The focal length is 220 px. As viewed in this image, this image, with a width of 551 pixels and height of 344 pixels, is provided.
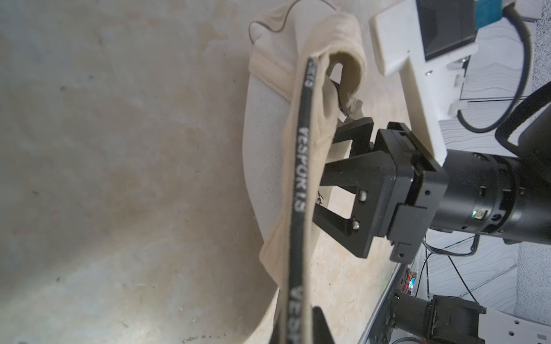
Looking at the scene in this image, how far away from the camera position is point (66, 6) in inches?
4.21

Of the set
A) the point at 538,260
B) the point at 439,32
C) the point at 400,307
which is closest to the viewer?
the point at 439,32

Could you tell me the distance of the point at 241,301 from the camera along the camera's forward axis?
0.169 meters

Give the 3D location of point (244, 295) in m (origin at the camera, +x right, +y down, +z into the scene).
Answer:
(-0.023, 0.091, 0.172)

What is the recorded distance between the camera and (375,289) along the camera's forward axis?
35.9 centimetres

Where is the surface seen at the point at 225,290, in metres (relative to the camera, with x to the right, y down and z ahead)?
(-0.035, 0.081, 0.160)

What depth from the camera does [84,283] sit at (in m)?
0.109

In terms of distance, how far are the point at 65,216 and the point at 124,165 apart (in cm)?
3.0

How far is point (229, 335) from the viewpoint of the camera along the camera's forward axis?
0.532 feet

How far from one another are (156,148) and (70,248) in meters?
0.056

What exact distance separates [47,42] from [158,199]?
7.5cm

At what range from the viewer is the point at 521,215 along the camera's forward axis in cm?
12.1

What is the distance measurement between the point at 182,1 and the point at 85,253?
0.136 m

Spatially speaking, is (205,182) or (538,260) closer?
(205,182)

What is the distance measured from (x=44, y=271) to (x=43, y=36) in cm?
9.1

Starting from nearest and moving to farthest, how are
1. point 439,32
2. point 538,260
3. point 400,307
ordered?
point 439,32 → point 400,307 → point 538,260

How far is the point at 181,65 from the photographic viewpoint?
5.49 inches

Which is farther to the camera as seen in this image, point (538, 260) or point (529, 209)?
point (538, 260)

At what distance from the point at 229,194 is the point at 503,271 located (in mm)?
806

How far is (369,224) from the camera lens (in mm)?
123

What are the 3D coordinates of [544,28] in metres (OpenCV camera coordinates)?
(0.493, -0.247, 0.383)

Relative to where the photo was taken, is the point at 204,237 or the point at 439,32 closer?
the point at 439,32

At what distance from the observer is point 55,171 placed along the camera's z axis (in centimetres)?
10.3
